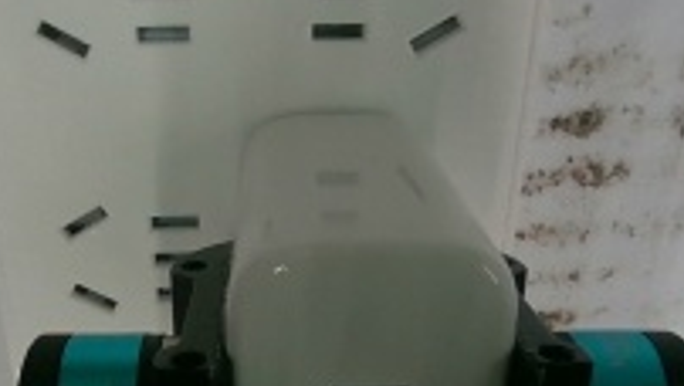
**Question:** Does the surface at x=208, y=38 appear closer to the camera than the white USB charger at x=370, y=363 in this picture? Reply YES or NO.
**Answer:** NO

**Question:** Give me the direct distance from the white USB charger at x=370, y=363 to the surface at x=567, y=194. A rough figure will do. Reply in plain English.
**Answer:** It's about 9 cm.

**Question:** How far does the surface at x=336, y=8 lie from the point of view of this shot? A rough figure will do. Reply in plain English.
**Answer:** Depth: 11 cm.

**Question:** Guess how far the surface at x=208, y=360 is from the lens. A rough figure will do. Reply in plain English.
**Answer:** About 7 cm from the camera.

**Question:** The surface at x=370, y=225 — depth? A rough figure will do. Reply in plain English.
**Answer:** It's 7 cm away.

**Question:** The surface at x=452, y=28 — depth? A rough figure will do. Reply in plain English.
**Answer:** It's roughly 11 cm from the lens.

